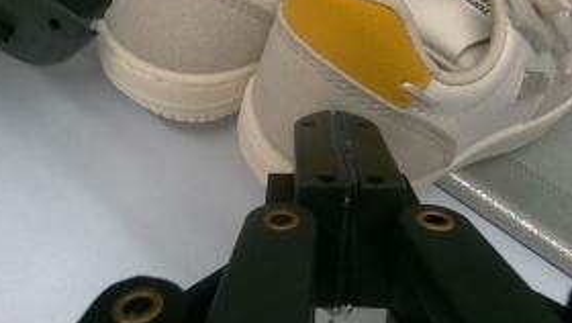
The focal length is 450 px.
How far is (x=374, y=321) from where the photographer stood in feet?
0.45

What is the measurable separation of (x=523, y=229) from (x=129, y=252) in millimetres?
133

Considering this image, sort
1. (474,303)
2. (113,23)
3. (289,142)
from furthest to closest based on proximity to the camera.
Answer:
(113,23), (289,142), (474,303)

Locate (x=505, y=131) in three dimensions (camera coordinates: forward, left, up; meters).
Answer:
(0.136, -0.068, 0.009)

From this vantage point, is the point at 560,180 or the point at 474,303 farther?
the point at 560,180

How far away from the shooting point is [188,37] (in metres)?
0.13

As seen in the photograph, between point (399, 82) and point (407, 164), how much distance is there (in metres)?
0.03

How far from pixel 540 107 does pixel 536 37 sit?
4.7 cm

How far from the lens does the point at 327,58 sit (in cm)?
9.2

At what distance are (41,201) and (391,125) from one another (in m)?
0.12

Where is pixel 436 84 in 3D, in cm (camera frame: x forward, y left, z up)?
(9.1, -3.1, 1.6)

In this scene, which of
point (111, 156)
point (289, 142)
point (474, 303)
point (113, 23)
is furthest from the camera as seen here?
point (111, 156)

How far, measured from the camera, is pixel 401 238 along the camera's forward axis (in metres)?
0.07

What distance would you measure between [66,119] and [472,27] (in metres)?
0.14

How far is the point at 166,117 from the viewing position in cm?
15.3

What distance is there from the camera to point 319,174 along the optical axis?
79 mm

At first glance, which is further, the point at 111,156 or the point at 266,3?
the point at 111,156

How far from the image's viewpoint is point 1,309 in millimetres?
131

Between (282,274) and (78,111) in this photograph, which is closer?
(282,274)

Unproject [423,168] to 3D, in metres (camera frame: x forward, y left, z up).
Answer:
(0.117, -0.036, -0.002)

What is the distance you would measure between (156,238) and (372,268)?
89 mm

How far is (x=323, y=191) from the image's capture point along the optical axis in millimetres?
76

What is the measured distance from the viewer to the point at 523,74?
106 mm
